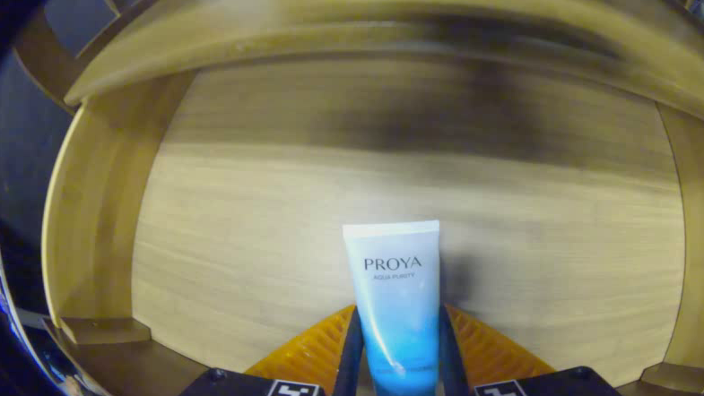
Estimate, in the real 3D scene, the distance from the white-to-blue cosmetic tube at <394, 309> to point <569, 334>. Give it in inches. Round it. About 5in
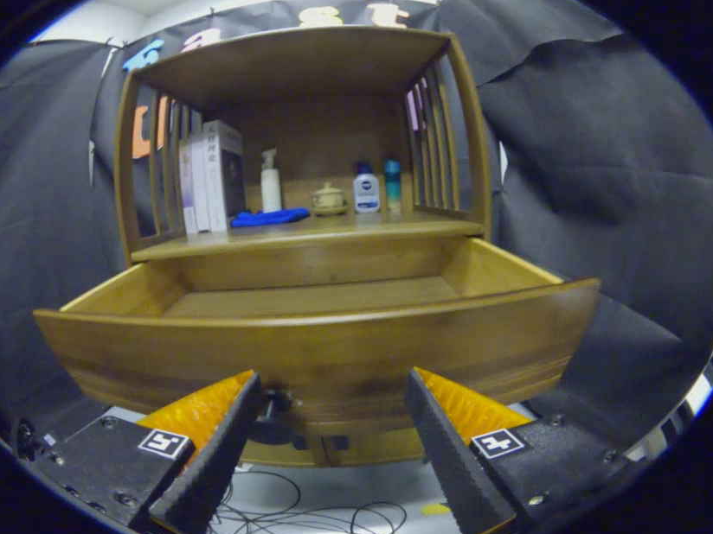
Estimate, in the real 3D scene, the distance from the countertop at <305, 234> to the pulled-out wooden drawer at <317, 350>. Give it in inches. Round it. About 9in
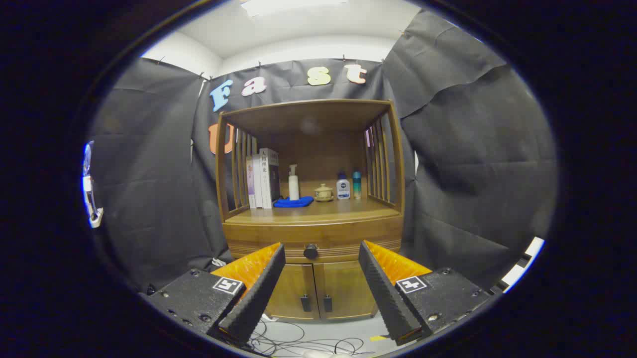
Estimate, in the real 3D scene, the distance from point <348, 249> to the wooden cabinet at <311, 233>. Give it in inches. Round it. About 5in
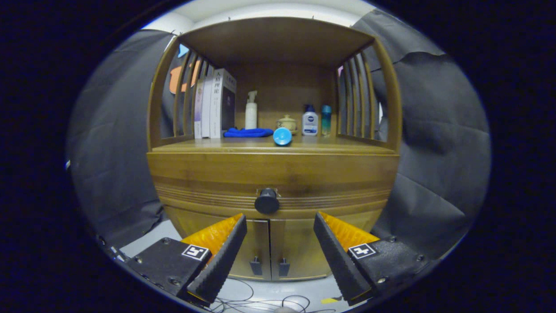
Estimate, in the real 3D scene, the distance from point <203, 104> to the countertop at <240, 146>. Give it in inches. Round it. About 11in
